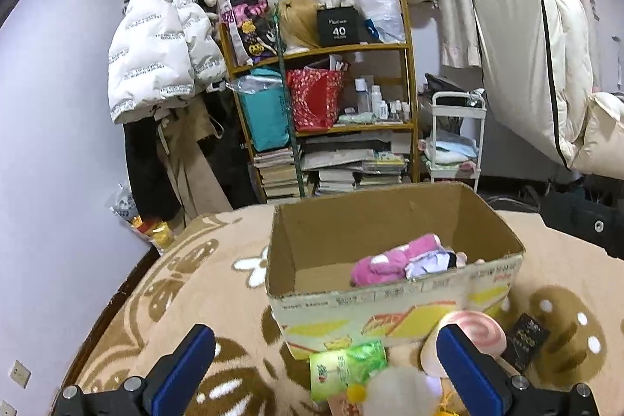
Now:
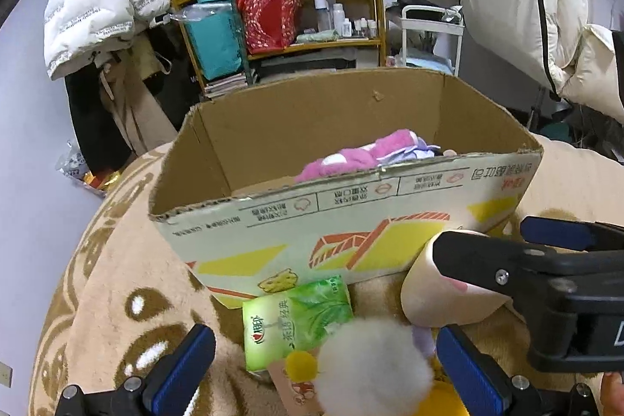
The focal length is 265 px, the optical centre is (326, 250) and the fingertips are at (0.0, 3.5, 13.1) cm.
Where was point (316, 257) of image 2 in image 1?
[366, 327]
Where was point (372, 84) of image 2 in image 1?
[408, 196]
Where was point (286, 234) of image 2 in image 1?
[352, 313]
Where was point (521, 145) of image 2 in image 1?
[507, 252]
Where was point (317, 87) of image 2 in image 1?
[368, 199]
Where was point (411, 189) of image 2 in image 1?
[430, 288]
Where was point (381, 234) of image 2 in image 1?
[409, 315]
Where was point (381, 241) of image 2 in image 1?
[409, 319]
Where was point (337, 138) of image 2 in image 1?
[381, 237]
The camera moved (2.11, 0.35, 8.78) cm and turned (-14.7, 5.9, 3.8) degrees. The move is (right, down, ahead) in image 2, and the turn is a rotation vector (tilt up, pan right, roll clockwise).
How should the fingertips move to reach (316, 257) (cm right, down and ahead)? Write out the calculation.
In image 1: (366, 327)
Lens distortion: too large to triangulate
Estimated depth ≈ 15.9 cm
Right of the camera = (x − centre x) × depth / focal length = (316 − 326) × 15.9 / 265 = -0.6 cm
Down from the camera = (y − centre y) × depth / focal length = (257 − 250) × 15.9 / 265 = 0.4 cm
Offset = (right, down, depth) − fingertips = (-0.6, 0.4, 15.9) − (0.0, 3.5, 13.1) = (-0.6, -3.1, 2.8) cm
Between the fingers? no
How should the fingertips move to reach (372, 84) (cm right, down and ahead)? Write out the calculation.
In image 1: (408, 196)
Lens distortion: too large to triangulate
Estimated depth ≈ 20.8 cm
Right of the camera ≈ 4.3 cm
Down from the camera ≈ -15.4 cm
Offset = (right, down, depth) − fingertips = (4.3, -15.4, 20.8) − (0.0, 3.5, 13.1) = (4.3, -18.9, 7.7) cm
Between the fingers? no
